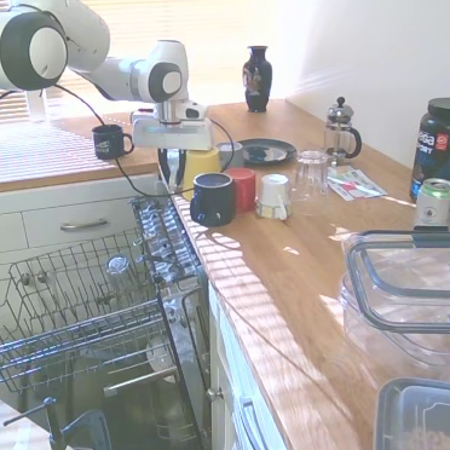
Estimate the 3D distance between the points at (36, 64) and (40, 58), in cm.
0.9
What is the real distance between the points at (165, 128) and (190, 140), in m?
0.069
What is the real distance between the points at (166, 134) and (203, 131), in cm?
9.6
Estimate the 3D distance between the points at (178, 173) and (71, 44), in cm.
49.9
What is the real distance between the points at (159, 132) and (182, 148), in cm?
6.8
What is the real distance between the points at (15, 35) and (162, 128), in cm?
56.3
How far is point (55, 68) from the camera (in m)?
0.645
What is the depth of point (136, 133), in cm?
116.3
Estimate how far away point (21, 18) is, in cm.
62.1
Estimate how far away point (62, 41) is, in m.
0.652
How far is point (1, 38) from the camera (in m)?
0.614
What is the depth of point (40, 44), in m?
0.620
